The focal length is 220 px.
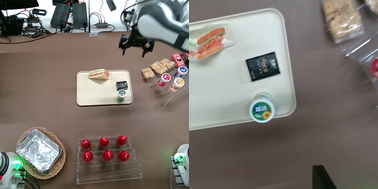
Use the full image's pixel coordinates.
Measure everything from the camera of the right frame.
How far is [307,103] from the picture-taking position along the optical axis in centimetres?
56.0

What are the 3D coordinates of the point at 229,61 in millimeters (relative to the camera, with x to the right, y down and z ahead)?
(-134, -82, 527)

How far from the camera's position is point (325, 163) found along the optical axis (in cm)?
59.9

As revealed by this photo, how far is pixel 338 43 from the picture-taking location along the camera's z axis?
0.530m

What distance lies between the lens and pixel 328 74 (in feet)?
1.792

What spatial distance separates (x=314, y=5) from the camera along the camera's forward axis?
20.04 inches

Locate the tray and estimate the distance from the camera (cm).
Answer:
[195, 99], 54.4 cm

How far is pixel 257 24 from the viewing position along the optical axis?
510 millimetres

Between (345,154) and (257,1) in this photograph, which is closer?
(257,1)

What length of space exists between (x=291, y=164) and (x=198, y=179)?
270 mm

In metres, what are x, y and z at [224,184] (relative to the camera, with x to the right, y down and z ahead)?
(-0.168, 0.259, 0.601)

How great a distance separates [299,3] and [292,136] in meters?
0.336

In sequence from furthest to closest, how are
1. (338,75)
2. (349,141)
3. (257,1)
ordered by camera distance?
1. (349,141)
2. (338,75)
3. (257,1)

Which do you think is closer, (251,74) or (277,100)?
(251,74)

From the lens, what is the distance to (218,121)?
1.833 feet

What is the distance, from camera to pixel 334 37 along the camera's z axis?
0.479m

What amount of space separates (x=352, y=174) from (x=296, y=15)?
0.450m

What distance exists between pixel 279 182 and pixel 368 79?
0.367 m
